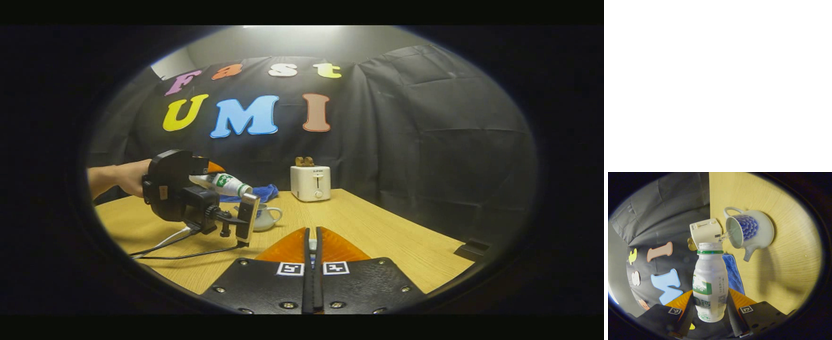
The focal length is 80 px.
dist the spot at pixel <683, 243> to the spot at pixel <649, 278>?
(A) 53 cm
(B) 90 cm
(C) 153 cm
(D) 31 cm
(A) 53 cm
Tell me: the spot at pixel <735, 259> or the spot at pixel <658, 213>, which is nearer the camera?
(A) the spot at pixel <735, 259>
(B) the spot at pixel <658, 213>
(A) the spot at pixel <735, 259>
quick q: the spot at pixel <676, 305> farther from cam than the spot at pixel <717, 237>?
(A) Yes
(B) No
(B) No
